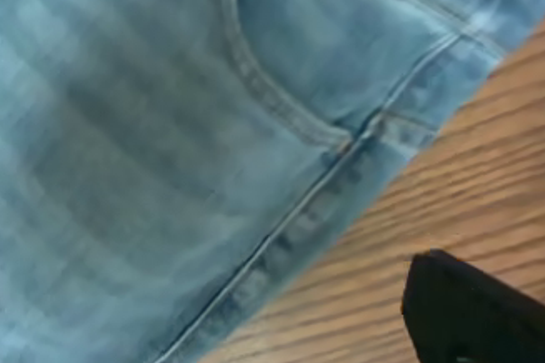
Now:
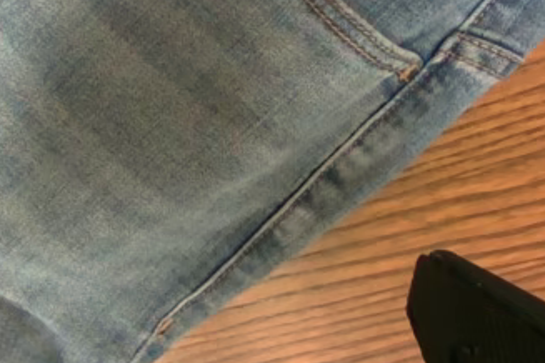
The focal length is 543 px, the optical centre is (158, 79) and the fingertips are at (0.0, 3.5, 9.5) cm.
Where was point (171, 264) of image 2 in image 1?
[141, 329]
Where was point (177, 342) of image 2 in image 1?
out of view
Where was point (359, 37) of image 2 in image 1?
[296, 118]
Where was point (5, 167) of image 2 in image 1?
out of view
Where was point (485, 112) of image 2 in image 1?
[414, 179]
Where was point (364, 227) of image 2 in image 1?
[316, 287]
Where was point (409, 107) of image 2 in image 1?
[345, 177]
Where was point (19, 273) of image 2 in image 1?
[0, 343]
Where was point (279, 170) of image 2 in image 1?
[234, 237]
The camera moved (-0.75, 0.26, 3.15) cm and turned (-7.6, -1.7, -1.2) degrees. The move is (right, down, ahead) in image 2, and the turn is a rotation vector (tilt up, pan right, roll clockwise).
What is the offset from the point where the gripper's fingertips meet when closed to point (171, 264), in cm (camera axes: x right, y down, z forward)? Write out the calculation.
Match in image 1: (141, 329)
Lens distortion: small
With the camera's turn undone = (141, 329) rotated by (7.6, 1.7, 1.2) degrees = (153, 246)
Disparity in x = 153 − 171 = -18 px
Pixels from centre = 153 − 158 = -5 px
Depth = (focal length × move right − pixels from centre × move ahead) ÷ disparity = (543 × (-0.75) − (-5) × 3.15) ÷ (-18) = (-407.25 − (-15.75)) ÷ (-18) = -391.5 ÷ (-18) = 21.8 cm
Right of the camera = (x − centre x) × depth ÷ focal length = (171 − 158) × 21.8 ÷ 543 = 0.5 cm
Down from the camera = (y − centre y) × depth ÷ focal length = (264 − 79) × 21.8 ÷ 543 = 7.4 cm
Offset = (right, down, depth) − fingertips = (0.5, 7.4, 21.8) − (0.0, 3.5, 9.5) = (0.5, 3.9, 12.3) cm
Would the fingertips close on that exact spot? no
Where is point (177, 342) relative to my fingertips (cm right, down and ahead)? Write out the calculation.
Match in image 1: out of view, so can't triangulate
Depth ≈ 23.4 cm
Right of the camera = (x − centre x) × depth ÷ focal length = (177 − 158) × 23.4 ÷ 543 = 0.8 cm
Down from the camera = (y − centre y) × depth ÷ focal length = (342 − 79) × 23.4 ÷ 543 = 11.3 cm
Offset = (right, down, depth) − fingertips = (0.8, 11.3, 23.4) − (0.0, 3.5, 9.5) = (0.8, 7.8, 13.9) cm
Would the fingertips close on that exact spot? no
